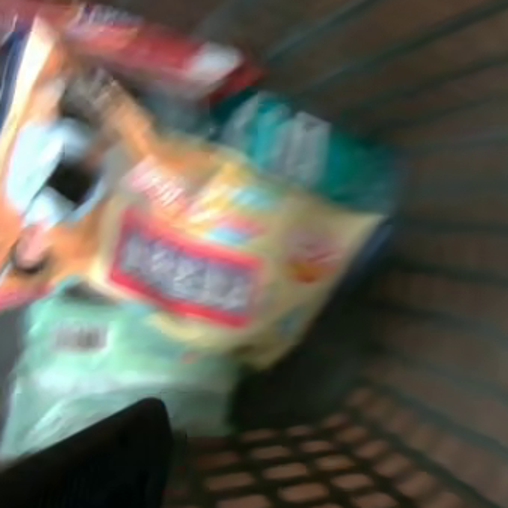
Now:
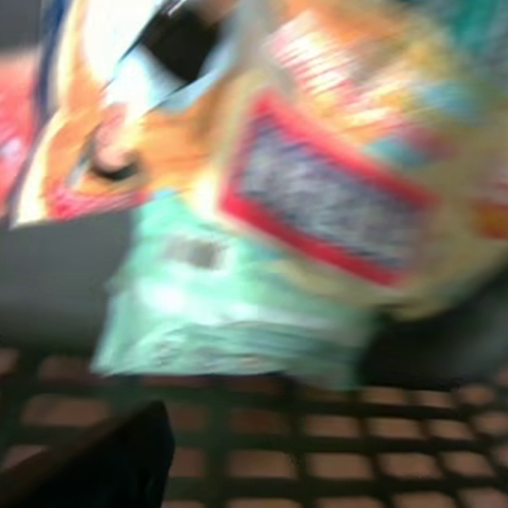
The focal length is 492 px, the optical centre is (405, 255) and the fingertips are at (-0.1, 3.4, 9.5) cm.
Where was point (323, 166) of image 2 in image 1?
[176, 250]
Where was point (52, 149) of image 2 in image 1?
out of view
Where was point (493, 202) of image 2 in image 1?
[301, 257]
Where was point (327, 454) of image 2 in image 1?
[232, 499]
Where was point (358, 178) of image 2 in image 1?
[202, 255]
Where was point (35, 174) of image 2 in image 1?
out of view
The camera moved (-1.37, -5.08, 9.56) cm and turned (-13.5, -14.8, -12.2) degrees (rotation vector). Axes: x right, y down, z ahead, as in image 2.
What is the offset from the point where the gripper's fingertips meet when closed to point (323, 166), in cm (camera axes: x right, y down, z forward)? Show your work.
Match in image 1: (176, 250)
Lens distortion: small
Without the rotation = (176, 250) rotated by (13.5, 14.8, 12.2) degrees = (329, 103)
Disparity in y = 103 - 166 = -63 px
Pixels from centre = 103 - 255 = -152 px
Depth = (focal length * move down - pixels from centre * move ahead) / disparity = (492 * (-5.08) - (-152) * 9.56) / (-63) = (-2499.36 - (-1453.12)) / (-63) = -1046.24 / (-63) = 16.6 cm
Right of the camera = (x - centre x) * depth / focal length = (323 - 405) * 16.6 / 492 = -2.8 cm
Down from the camera = (y - centre y) * depth / focal length = (166 - 255) * 16.6 / 492 = -3.0 cm
From the fingertips = (right, down, depth) - fingertips = (-2.8, -3.0, 16.6) - (-0.1, 3.4, 9.5) = (-2.7, -6.4, 7.1) cm
Between the fingers? no
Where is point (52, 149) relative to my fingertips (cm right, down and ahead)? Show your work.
Match in image 1: out of view, so can't triangulate
Estimated depth ≈ 15.8 cm
Right of the camera ≈ -11.5 cm
Down from the camera ≈ -3.4 cm
From the fingertips = (right, down, depth) - fingertips = (-11.5, -3.4, 15.8) - (-0.1, 3.4, 9.5) = (-11.4, -6.8, 6.3) cm
Between the fingers? no
